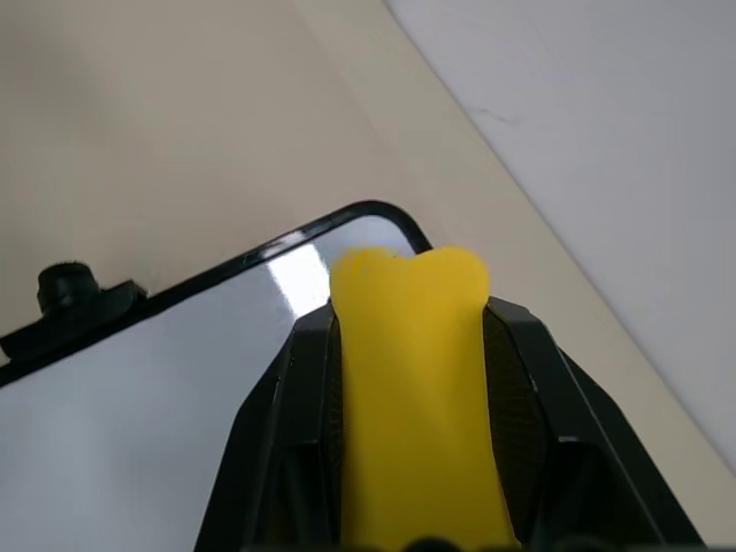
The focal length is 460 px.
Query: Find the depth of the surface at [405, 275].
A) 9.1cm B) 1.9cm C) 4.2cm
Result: A) 9.1cm
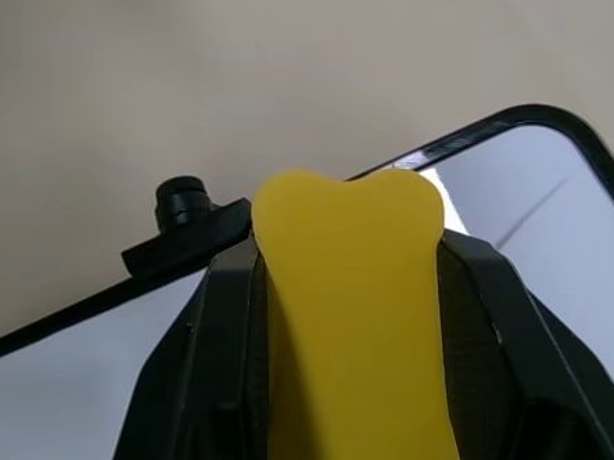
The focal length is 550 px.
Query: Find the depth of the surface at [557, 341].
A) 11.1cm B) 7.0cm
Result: B) 7.0cm
